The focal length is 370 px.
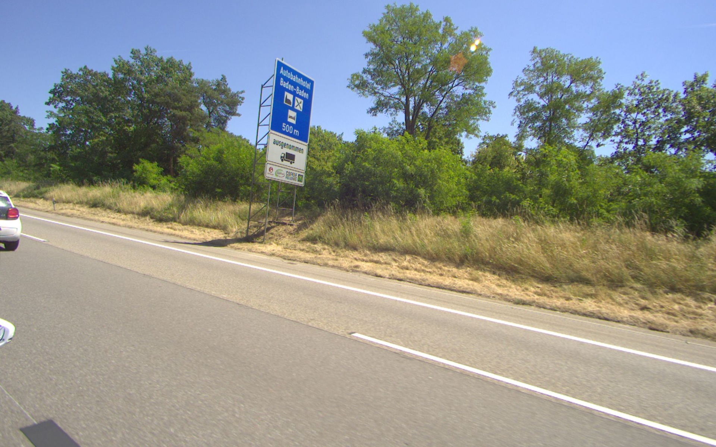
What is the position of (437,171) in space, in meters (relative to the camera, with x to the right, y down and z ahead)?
(3.93, -3.04, 18.66)

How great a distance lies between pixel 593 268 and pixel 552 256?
1.29 metres

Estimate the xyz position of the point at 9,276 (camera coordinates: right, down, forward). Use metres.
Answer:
(-6.24, 0.73, 6.56)

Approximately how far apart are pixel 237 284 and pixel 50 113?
56.7 m

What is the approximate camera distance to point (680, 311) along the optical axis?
10176mm

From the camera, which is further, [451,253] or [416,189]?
[416,189]

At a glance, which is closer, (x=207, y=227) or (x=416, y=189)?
(x=416, y=189)

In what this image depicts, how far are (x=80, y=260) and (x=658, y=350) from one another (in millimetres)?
13102

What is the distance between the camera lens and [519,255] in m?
13.5

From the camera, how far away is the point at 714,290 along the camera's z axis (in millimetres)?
10575

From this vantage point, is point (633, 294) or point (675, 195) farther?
point (675, 195)

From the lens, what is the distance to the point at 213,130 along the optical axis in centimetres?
4228

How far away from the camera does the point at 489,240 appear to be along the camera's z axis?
14508 millimetres

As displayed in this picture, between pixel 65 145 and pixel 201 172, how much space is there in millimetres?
41933

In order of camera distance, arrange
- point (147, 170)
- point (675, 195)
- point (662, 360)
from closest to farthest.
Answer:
point (662, 360), point (675, 195), point (147, 170)

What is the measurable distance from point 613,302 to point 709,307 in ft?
7.31

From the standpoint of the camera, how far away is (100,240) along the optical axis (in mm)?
14765

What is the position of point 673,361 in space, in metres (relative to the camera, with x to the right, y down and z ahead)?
(5.80, 2.28, 6.81)

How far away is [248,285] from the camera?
869 cm

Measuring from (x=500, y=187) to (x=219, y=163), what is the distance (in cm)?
1904

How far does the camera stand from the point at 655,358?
690 cm

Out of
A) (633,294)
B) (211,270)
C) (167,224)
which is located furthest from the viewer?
(167,224)

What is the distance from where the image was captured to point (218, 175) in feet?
87.0
